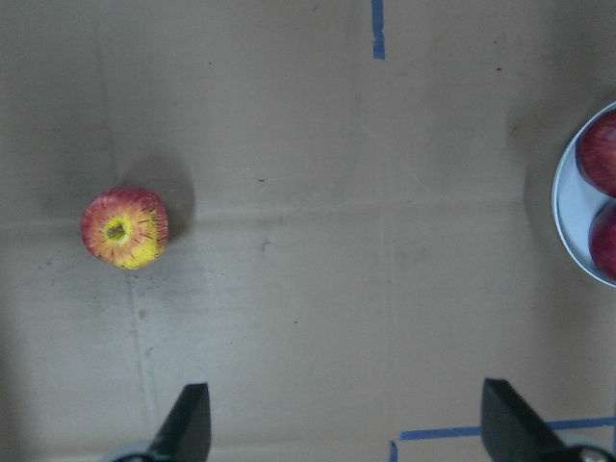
Query: With x increasing rightward, is the step dx from the plate at column 578, row 201 to the image centre positive?
Result: no
Query: Does the apple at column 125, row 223 fall inside the right half of the frame?
Result: no
Query: If someone said the camera shows the apple on the gripper's left, would you agree or disagree?
Result: agree
Query: To centre the plate at column 578, row 201 in the photo, should the camera be panned right or left?
Result: right
